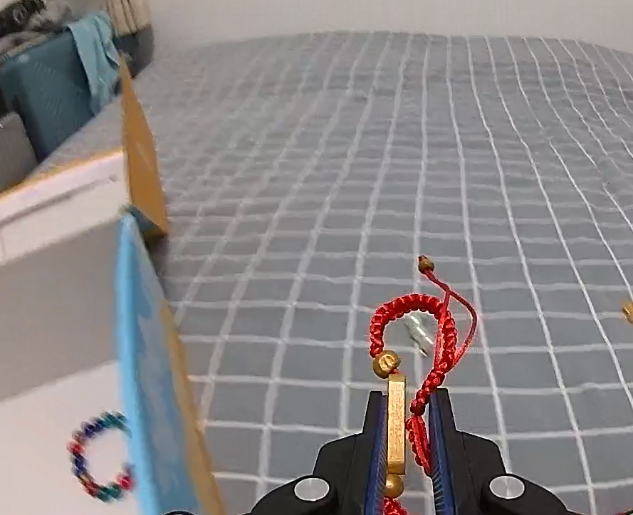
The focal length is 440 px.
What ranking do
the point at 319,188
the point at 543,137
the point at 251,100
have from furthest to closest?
the point at 251,100 → the point at 543,137 → the point at 319,188

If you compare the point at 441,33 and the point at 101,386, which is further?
the point at 441,33

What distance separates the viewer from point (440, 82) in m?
0.809

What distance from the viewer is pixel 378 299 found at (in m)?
0.348

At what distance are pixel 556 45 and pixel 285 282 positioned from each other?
0.958 metres

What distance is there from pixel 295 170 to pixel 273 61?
52.3 centimetres

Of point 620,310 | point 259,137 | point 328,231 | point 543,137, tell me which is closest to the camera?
point 620,310

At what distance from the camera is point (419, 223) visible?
439 millimetres

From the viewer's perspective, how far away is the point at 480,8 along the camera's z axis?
0.938m

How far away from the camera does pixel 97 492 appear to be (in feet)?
0.762

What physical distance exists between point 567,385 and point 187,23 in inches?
50.54

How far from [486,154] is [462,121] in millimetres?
132

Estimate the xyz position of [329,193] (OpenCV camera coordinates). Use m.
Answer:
(0.014, -0.075, 0.511)

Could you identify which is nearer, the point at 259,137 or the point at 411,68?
the point at 259,137

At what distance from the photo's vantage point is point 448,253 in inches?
15.40

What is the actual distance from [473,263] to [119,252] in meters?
0.291

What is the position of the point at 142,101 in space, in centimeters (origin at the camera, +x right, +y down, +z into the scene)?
(-42.9, -37.5, 95.1)

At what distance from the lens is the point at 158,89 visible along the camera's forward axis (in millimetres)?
978

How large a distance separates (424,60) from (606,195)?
577 mm

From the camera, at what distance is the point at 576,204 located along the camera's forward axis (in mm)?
445

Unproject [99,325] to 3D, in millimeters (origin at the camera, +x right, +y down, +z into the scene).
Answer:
(-172, 47, 309)

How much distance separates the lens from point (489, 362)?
0.926 ft

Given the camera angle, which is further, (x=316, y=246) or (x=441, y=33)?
(x=441, y=33)
